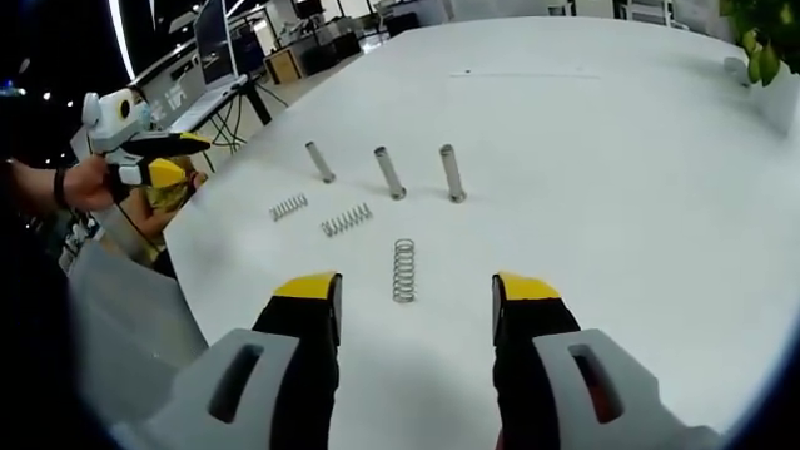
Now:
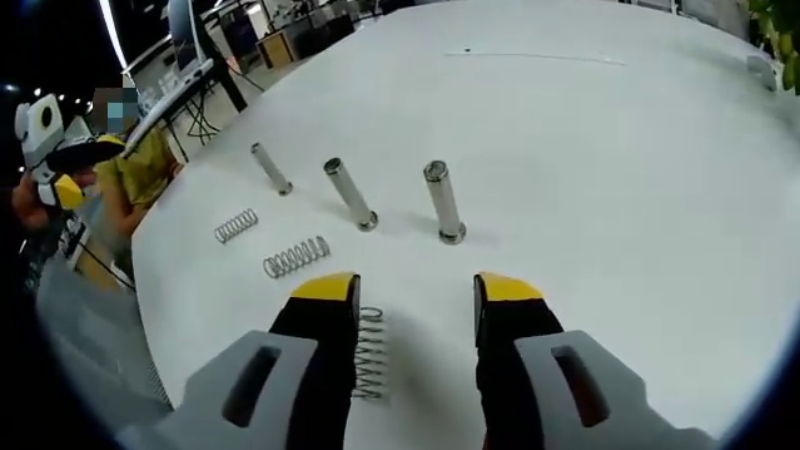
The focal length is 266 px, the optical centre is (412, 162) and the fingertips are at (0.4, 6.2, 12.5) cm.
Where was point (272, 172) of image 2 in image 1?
[320, 165]
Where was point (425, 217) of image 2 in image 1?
[441, 189]
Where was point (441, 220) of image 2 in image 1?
[450, 187]
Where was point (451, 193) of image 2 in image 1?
[455, 166]
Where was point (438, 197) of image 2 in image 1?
[447, 167]
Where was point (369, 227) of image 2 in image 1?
[400, 197]
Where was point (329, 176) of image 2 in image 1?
[377, 157]
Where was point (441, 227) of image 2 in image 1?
[450, 192]
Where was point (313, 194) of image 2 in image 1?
[352, 181]
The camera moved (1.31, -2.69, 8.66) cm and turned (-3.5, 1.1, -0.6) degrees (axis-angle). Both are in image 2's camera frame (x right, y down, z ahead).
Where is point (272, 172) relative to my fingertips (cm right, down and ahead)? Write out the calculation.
Same point in image 1: (320, 165)
Lens distortion: too large to triangulate
Estimated depth ≈ 22.1 cm
Right of the camera ≈ -12.9 cm
Down from the camera ≈ 0.9 cm
Offset = (right, down, depth) - fingertips = (-12.9, 0.9, 22.1) - (0.4, 6.2, 12.5) = (-13.3, -5.3, 9.6) cm
Between the fingers? no
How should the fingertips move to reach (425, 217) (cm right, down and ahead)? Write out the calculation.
Same point in image 1: (441, 189)
Lens distortion: small
With the camera's turn undone = (441, 189) rotated by (3.5, -1.1, 0.6) degrees = (436, 173)
Parallax in y = 173 - 217 = -44 px
Pixels from centre = 173 - 162 = 11 px
Depth = (focal length * move down - pixels from centre * move ahead) / parallax = (266 * (-2.69) - 11 * 8.66) / (-44) = (-715.54 - 95.26) / (-44) = -810.8 / (-44) = 18.4 cm
Right of the camera = (x - centre x) * depth / focal length = (425 - 412) * 18.4 / 266 = 0.9 cm
Down from the camera = (y - centre y) * depth / focal length = (217 - 162) * 18.4 / 266 = 3.8 cm
Offset = (right, down, depth) - fingertips = (0.9, 3.8, 18.4) - (0.4, 6.2, 12.5) = (0.5, -2.4, 5.9) cm
Between the fingers? no
